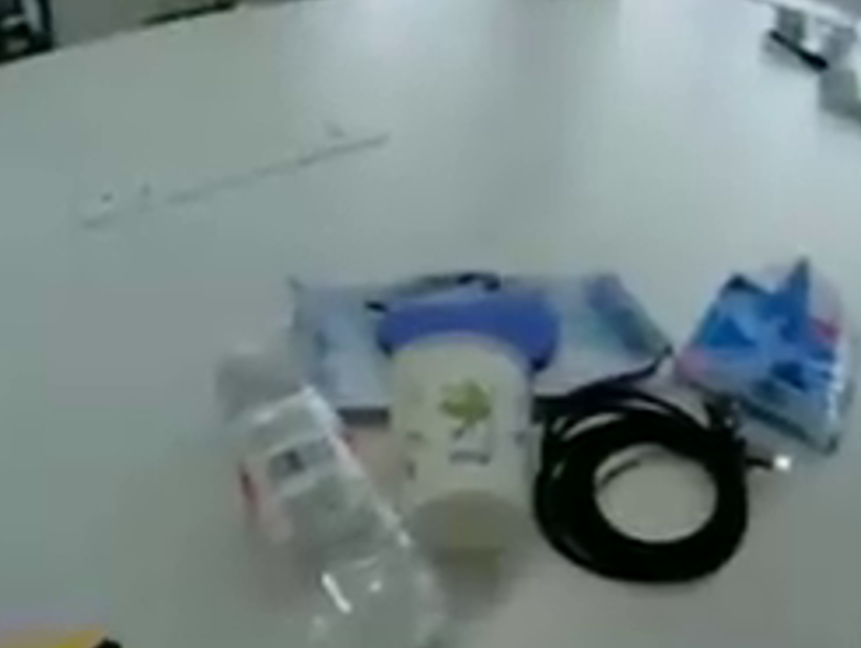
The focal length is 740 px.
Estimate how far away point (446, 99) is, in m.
0.774
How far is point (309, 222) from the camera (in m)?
0.543
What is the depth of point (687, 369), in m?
0.427
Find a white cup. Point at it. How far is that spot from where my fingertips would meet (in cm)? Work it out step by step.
Where the fingertips would meet: pixel (501, 620), depth ≈ 12.4 cm
White cup: pixel (456, 387), depth ≈ 32.5 cm
Forward = object depth − fingertip depth = 32.5 − 12.4 = 20.1 cm
Right of the fingertips ≈ -2.3 cm
Down from the fingertips ≈ -2.7 cm
Total distance = √(forward² + right² + down²) = √(20.1² + (-2.3)² + (-2.7)²) = 20.4 cm
